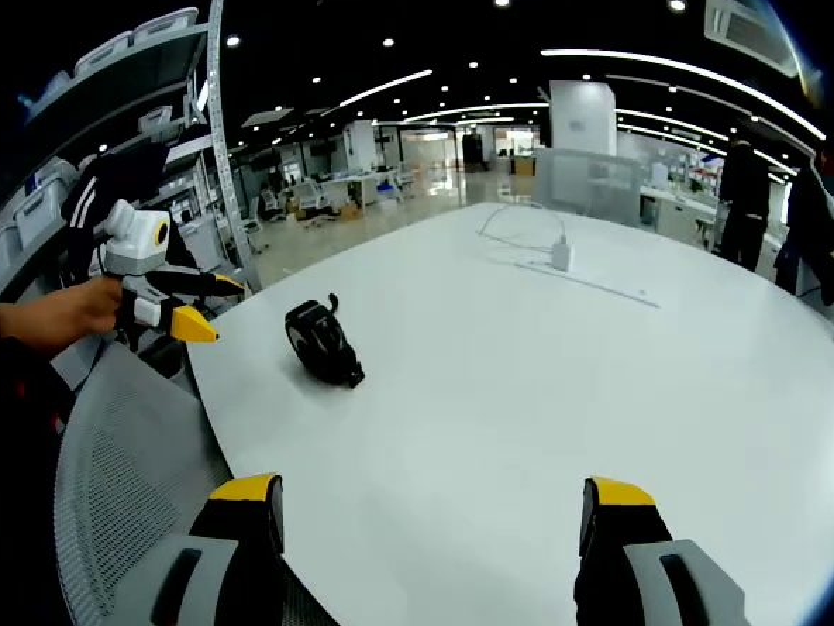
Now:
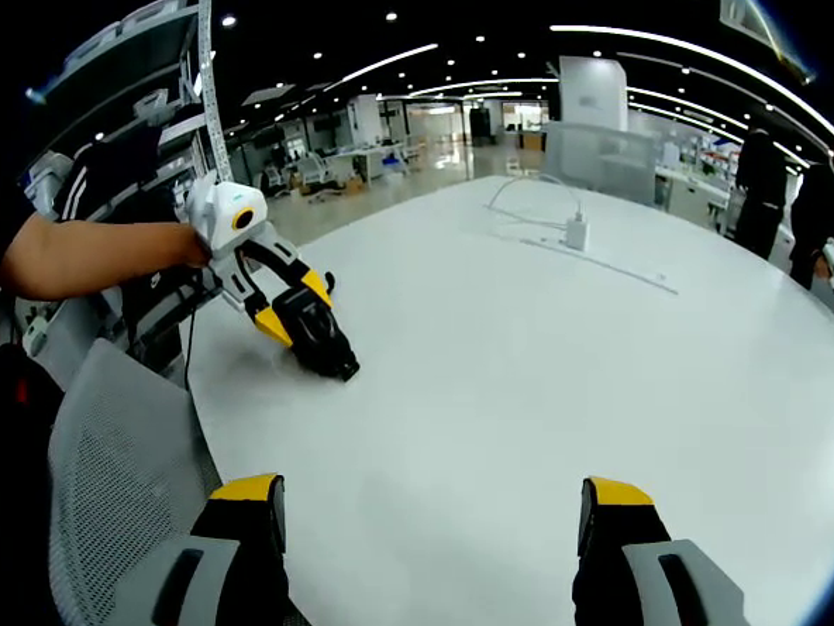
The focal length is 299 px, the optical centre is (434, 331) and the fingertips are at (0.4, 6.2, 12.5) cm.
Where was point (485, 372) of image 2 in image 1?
[479, 382]
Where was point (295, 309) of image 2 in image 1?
[308, 322]
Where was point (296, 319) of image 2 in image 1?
[309, 331]
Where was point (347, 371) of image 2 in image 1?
[354, 379]
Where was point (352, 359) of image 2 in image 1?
[358, 368]
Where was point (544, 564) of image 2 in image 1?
[542, 574]
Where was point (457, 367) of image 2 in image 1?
[453, 378]
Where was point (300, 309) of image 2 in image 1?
[313, 322]
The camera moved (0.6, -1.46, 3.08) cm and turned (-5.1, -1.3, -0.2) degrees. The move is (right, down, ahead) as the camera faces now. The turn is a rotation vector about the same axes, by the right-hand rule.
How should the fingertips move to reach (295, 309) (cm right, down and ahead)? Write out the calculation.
Same point in image 1: (308, 322)
Lens distortion: too large to triangulate
Depth by eye ≈ 26.9 cm
Right of the camera ≈ -13.6 cm
Down from the camera ≈ -2.1 cm
From the fingertips = (right, down, depth) - fingertips = (-13.6, -2.1, 26.9) - (0.4, 6.2, 12.5) = (-14.0, -8.3, 14.4) cm
Would closing now pinch that exact spot? no
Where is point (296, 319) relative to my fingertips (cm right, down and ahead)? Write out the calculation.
Same point in image 1: (309, 331)
Lens distortion: small
With the camera's turn undone = (309, 331) rotated by (5.1, 1.3, 0.2) degrees = (316, 304)
Disparity in x = 316 - 296 = 20 px
Pixels from centre = 316 - 434 = -118 px
Depth = (focal length * move right - pixels from centre * move ahead) / disparity = (299 * 0.6 - (-118) * 3.08) / 20 = (179.4 - (-363.44)) / 20 = 542.84 / 20 = 27.1 cm
Right of the camera ≈ -13.6 cm
Down from the camera ≈ -1.2 cm
From the fingertips = (right, down, depth) - fingertips = (-13.6, -1.2, 27.1) - (0.4, 6.2, 12.5) = (-14.0, -7.4, 14.6) cm
Would closing now pinch that exact spot? no
